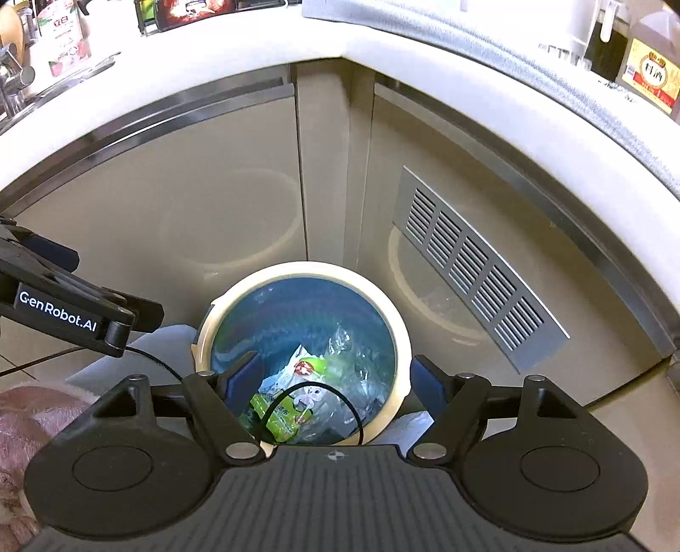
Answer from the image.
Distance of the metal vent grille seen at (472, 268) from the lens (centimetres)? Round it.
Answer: About 28 cm.
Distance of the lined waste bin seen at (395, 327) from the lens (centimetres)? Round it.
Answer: About 41 cm.
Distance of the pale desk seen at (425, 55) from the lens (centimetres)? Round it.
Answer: About 19 cm.
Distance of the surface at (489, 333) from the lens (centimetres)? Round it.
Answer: About 29 cm.
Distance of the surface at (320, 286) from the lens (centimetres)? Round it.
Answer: About 49 cm.
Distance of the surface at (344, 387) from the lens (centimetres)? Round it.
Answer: About 54 cm.
